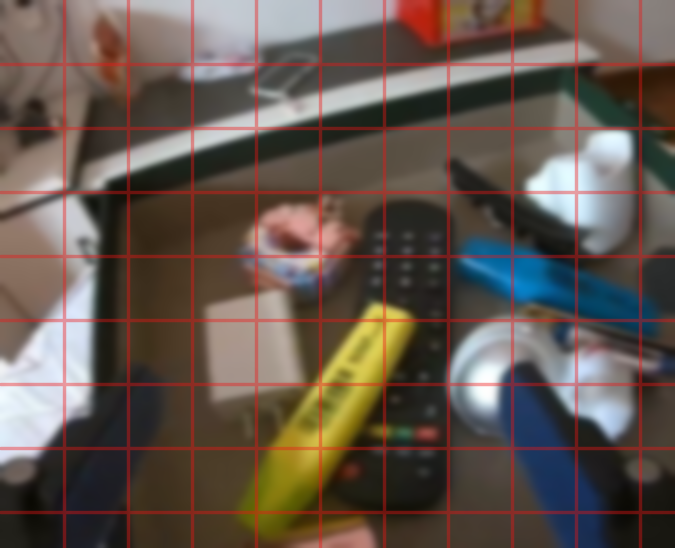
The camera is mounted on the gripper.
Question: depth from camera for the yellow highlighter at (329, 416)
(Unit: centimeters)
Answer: Close to 17.7 cm.

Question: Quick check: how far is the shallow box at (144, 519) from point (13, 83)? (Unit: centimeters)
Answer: I'd say 117.9 cm.

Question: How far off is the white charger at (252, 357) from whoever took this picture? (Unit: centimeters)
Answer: Approximately 20.0 cm.

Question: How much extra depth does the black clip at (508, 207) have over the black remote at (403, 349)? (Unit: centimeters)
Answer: I'd say 5.0 cm.

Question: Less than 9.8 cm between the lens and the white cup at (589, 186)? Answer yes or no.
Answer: no

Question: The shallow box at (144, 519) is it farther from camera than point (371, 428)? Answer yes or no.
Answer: no

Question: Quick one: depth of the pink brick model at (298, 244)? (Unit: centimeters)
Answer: That's 23.8 cm.

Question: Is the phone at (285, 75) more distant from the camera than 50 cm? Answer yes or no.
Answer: yes

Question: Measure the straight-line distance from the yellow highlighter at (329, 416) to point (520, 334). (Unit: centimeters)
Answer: It's about 7.5 cm.

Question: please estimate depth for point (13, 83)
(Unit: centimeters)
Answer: I'd say 93.9 cm.

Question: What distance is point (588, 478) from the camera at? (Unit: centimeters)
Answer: The depth is 7.0 cm.

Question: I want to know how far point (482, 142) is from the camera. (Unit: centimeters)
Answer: Looks like 28.4 cm.

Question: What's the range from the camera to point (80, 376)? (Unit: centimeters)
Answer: About 22.9 cm.

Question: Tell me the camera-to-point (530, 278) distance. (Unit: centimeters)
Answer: It's roughly 21.5 cm from the lens.

